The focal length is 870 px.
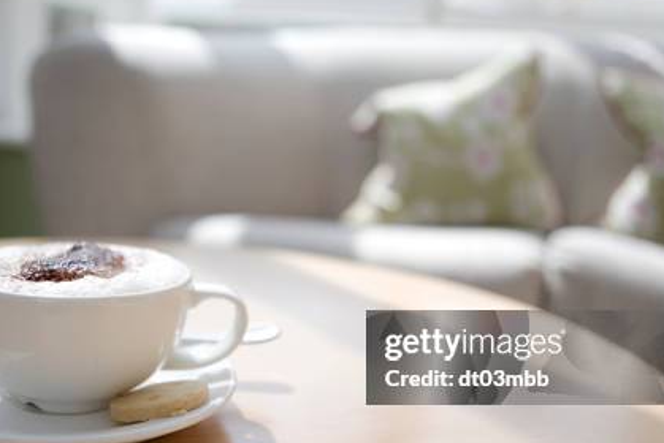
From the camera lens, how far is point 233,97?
1996 millimetres

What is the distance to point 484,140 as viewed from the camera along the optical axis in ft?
6.41

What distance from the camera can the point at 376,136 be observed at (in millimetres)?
2039

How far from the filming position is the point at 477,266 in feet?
5.24

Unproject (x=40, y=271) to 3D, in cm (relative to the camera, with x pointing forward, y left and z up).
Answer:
(54, 18, -3)

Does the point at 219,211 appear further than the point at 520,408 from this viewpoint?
Yes

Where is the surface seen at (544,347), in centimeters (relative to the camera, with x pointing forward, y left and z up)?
(63, -15, -9)

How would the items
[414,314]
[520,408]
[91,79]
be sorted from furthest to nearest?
[91,79] > [414,314] > [520,408]

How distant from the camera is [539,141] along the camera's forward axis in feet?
7.07

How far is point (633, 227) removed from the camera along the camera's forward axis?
6.01ft

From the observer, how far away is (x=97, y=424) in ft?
1.74

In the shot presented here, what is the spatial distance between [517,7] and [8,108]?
1572mm

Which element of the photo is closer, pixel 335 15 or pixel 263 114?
pixel 263 114

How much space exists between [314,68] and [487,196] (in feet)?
1.74

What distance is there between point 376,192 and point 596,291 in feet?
1.80

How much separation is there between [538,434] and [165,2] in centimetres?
243

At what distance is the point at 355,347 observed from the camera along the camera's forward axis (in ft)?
2.49

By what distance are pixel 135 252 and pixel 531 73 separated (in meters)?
1.60

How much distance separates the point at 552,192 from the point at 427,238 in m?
0.50

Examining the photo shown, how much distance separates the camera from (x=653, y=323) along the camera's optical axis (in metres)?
0.86

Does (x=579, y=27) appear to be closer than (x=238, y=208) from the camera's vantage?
No

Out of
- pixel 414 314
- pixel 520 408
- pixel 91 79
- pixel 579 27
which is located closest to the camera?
pixel 520 408

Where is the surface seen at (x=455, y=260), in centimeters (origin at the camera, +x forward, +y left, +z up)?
(160, -23, -7)
